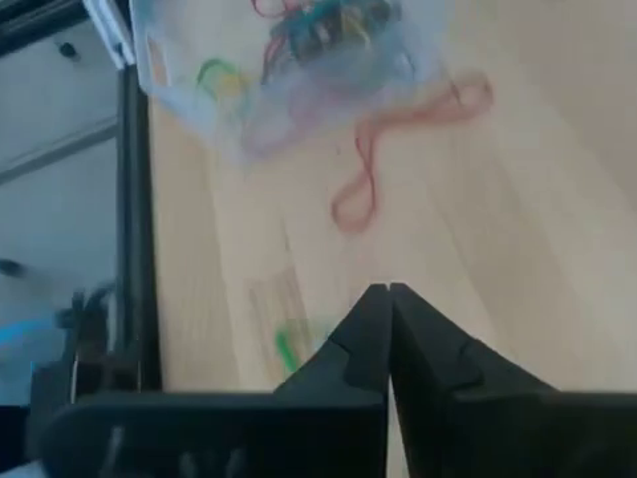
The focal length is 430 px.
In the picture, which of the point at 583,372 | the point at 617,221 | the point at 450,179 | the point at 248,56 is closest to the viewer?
the point at 583,372

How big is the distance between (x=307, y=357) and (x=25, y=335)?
52.99 inches

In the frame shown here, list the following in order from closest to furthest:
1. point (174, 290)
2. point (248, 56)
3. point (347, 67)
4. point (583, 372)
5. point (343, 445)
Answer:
point (343, 445)
point (583, 372)
point (174, 290)
point (347, 67)
point (248, 56)

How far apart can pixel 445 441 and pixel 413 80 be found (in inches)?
11.11

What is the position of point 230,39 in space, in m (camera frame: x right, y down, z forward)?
(-0.077, -0.175, 0.381)

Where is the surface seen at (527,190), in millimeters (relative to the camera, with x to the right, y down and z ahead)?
(121, -28, 242)

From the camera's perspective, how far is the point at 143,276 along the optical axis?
294 millimetres

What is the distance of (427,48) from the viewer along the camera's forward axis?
313 mm

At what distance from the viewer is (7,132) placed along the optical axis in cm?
181.0

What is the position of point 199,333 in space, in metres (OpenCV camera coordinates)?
(-0.071, 0.057, 0.264)

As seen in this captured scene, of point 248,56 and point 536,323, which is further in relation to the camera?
point 248,56

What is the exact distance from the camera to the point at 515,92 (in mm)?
274

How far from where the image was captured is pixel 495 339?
8.33 inches

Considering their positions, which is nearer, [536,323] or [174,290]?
[536,323]

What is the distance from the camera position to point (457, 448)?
0.196 feet

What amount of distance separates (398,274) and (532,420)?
8.02 inches

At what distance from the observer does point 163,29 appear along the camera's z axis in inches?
16.64

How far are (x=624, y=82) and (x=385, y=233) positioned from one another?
0.176 metres

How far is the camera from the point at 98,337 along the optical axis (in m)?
0.246

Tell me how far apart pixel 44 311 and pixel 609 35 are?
4.791 feet

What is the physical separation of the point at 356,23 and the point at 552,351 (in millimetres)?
246

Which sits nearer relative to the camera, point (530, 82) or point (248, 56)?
point (530, 82)

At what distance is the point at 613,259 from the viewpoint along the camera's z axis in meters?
0.211
